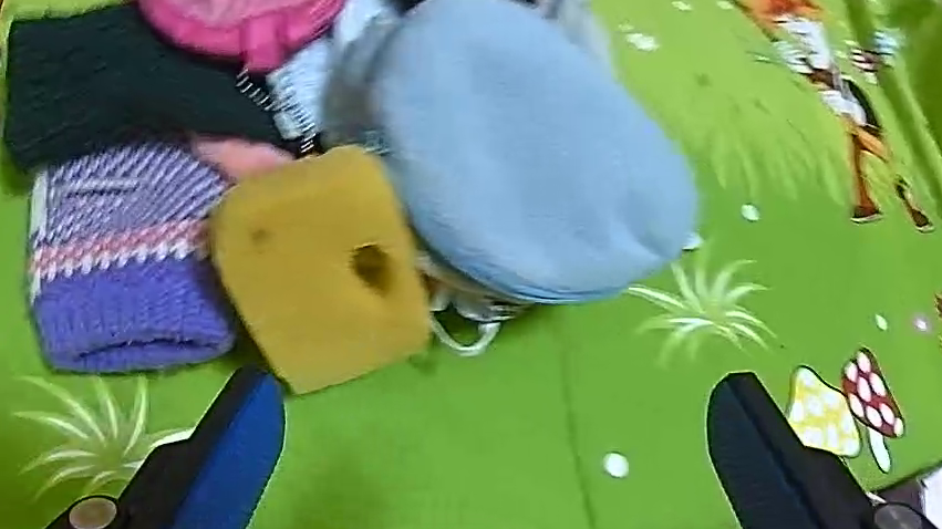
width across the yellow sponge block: 5.4 cm
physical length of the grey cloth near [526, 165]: 11.2 cm
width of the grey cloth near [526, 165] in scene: 7.8 cm
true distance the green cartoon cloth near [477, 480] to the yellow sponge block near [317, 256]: 10.5 cm
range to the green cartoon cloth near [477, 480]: 22.7 cm
